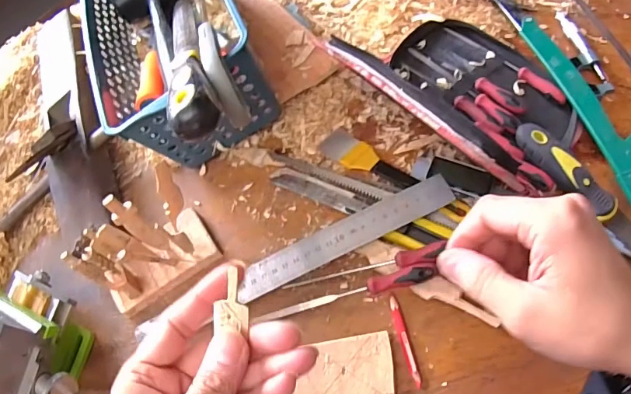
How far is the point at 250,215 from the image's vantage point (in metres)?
0.43

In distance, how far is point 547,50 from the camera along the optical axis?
0.44 m

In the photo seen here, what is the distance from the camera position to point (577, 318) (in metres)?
0.20

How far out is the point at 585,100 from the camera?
1.320 ft

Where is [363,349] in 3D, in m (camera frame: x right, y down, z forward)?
(0.036, 0.115, 0.347)

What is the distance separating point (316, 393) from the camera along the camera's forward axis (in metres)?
0.34

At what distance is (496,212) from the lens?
242mm

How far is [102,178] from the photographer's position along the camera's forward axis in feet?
1.48

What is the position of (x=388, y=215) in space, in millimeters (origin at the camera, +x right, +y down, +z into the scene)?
(59, 14, 384)

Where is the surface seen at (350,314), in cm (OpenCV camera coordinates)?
(2.8, 9.4, 37.5)

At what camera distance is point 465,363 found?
13.39 inches

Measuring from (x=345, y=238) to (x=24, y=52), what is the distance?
1.998ft

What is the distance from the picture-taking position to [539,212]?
21.7 centimetres
